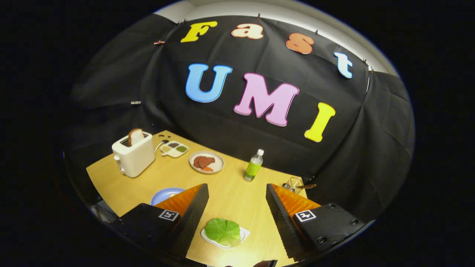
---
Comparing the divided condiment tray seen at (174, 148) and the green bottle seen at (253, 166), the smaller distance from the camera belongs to the green bottle.
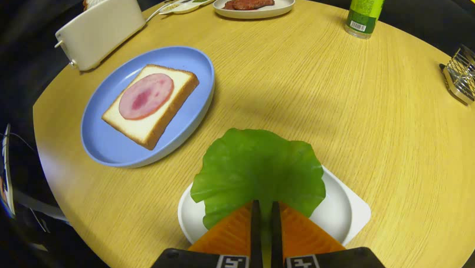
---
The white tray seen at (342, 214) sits 13.8 cm from the camera.
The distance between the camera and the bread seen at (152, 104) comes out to 21.4 cm.
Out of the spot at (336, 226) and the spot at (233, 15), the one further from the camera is the spot at (233, 15).
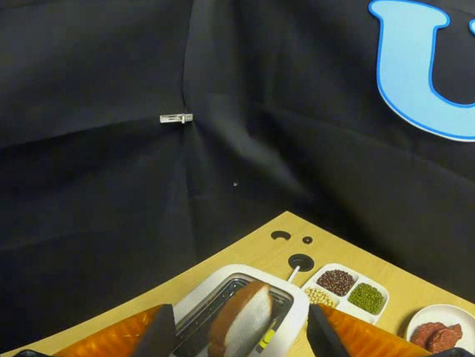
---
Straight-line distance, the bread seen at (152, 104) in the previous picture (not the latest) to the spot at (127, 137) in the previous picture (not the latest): 5.3 cm.
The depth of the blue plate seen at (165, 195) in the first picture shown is 36.0 cm.
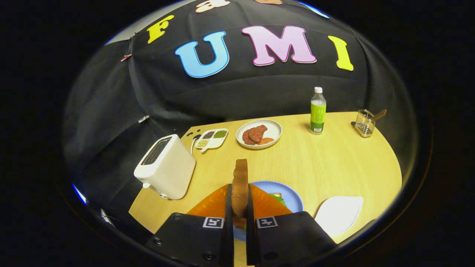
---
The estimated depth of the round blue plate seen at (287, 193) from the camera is 26.5 cm.
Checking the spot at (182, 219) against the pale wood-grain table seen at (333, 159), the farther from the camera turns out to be the pale wood-grain table seen at (333, 159).
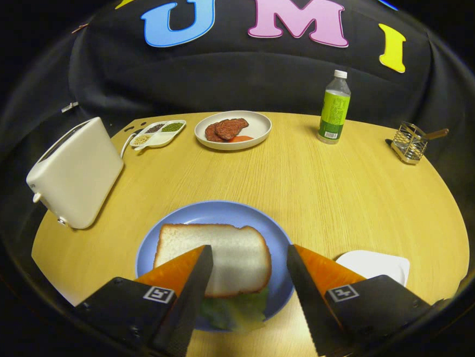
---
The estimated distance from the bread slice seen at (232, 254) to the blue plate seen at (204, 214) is 9.1 cm.
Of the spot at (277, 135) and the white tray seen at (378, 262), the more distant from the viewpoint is the spot at (277, 135).
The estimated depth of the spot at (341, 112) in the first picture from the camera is 61.7 cm.
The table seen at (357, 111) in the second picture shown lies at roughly 20.5 cm from the camera.
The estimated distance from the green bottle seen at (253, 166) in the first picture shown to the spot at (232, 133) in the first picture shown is 32.9 cm.
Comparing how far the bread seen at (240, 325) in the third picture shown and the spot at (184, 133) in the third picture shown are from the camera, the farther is the spot at (184, 133) in the third picture shown.
